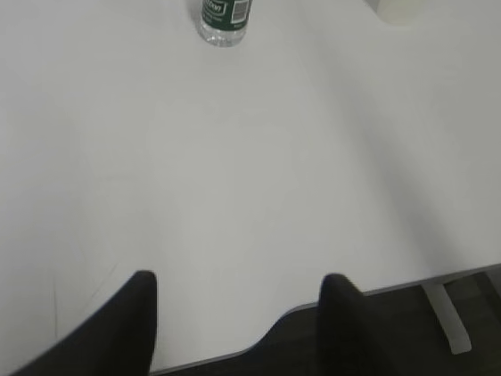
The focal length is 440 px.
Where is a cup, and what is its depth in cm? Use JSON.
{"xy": [399, 0], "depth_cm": 57.7}
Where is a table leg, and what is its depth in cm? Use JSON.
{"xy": [449, 321], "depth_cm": 107.8}
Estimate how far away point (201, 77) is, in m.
0.493
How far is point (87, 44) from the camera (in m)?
0.497
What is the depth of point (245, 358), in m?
0.345
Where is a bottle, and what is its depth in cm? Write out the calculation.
Location: (227, 12)
Edge pixels: (201, 4), (249, 14)
Size in the image = sqrt((249 - 201)**2 + (14 - 4)**2) = 49 px
True size ~ 5.4 cm
Distance from the camera = focal length * true size / size in the image = 440 * 5.4 / 49 = 48.5 cm
